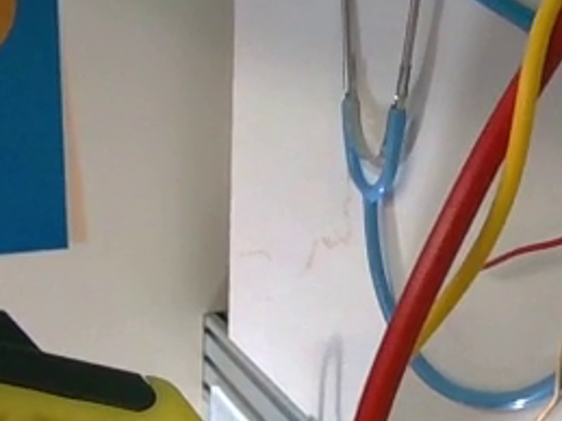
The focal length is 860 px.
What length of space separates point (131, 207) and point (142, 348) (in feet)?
0.45

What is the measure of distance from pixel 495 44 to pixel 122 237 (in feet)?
1.46

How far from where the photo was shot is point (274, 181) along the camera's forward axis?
65.2cm

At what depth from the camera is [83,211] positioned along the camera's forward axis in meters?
0.75

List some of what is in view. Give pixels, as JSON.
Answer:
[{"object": "thick red cable", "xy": [452, 215]}]

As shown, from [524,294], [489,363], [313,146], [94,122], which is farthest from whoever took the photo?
[94,122]

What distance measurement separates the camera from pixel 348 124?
53.1 cm

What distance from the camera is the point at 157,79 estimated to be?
0.74 meters

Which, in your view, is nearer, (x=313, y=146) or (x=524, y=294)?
(x=524, y=294)

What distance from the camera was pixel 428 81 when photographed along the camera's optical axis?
18.08 inches

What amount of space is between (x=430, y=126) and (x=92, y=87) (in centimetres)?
35.7

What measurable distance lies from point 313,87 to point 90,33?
22.6 centimetres

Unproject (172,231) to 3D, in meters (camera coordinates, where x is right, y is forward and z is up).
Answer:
(-0.097, 0.785, -0.020)

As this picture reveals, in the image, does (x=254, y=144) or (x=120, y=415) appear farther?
(x=254, y=144)

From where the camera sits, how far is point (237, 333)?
75.2cm

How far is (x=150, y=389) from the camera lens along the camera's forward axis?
0.12 meters

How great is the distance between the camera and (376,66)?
50.7 cm

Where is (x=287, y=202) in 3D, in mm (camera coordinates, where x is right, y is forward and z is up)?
(6, 634, 5)
